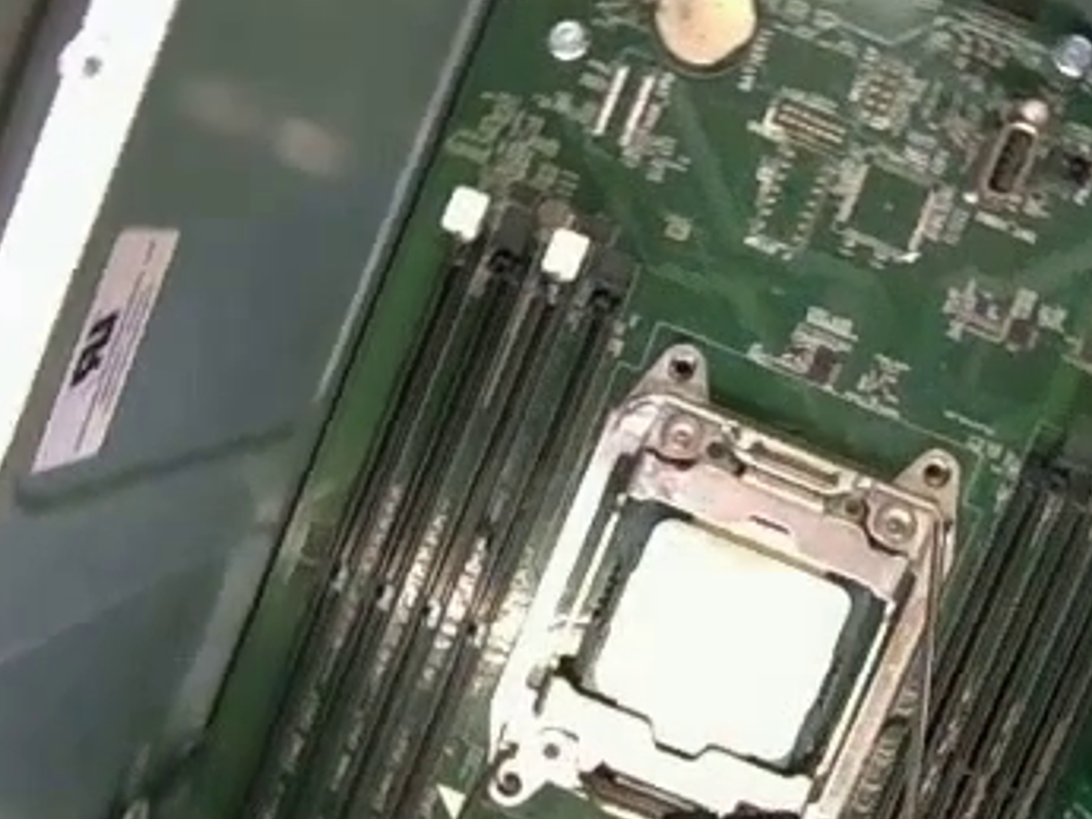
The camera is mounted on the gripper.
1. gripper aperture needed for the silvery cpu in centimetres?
4.5
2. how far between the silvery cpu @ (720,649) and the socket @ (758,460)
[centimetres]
3.9
